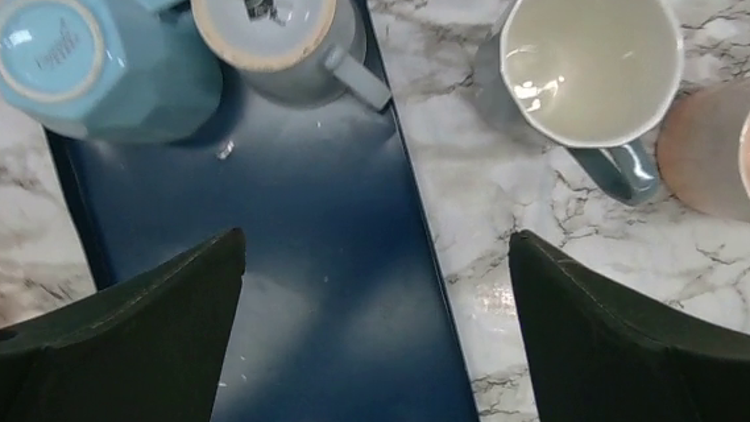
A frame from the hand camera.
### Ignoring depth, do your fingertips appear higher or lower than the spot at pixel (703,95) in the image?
lower

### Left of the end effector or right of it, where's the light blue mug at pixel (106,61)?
left

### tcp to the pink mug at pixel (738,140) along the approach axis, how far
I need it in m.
0.098m

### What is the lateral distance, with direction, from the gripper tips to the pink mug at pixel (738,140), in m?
0.177m to the right

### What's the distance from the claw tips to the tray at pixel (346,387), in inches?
9.1in

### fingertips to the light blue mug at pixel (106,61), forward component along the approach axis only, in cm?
9.9cm

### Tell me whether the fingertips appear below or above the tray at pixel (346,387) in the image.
above

